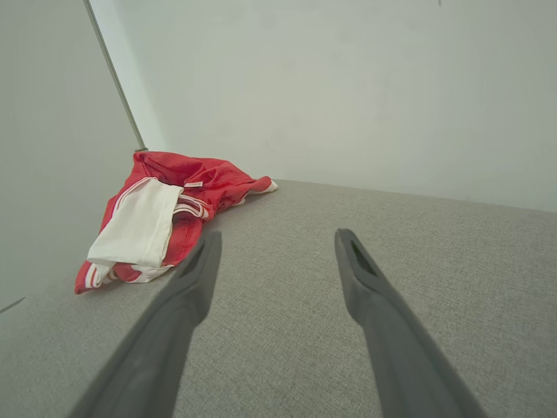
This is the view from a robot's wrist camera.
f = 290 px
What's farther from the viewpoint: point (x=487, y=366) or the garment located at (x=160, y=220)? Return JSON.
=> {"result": "garment located at (x=160, y=220)"}
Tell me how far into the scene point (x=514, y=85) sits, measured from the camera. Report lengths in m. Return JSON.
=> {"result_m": 0.395}
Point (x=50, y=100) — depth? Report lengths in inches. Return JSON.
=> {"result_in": 33.2}
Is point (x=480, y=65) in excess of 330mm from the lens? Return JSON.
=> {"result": true}
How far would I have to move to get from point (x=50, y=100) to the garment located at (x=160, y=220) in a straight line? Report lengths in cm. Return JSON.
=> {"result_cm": 77.2}
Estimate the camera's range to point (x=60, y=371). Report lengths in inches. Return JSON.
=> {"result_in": 9.8}
